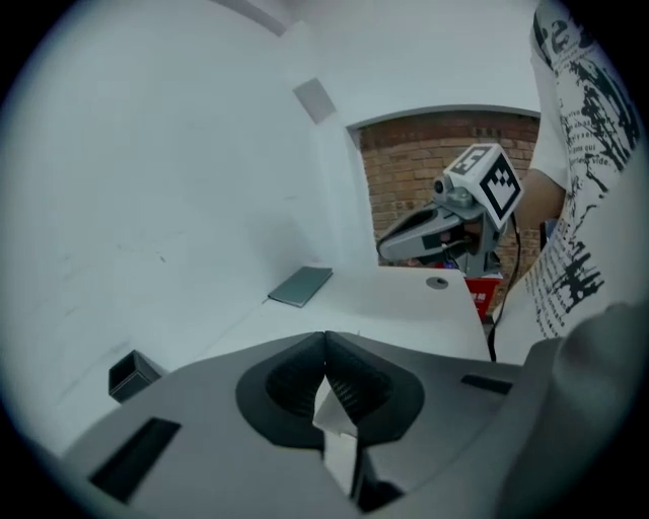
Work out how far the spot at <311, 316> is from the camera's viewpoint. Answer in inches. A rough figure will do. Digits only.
16
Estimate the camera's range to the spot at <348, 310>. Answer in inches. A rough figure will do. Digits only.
16
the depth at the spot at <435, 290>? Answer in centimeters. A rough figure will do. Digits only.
39
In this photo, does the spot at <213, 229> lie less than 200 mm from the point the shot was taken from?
no
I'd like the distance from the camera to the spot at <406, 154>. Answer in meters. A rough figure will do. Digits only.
0.78
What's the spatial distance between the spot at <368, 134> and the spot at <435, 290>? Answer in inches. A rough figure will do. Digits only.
39
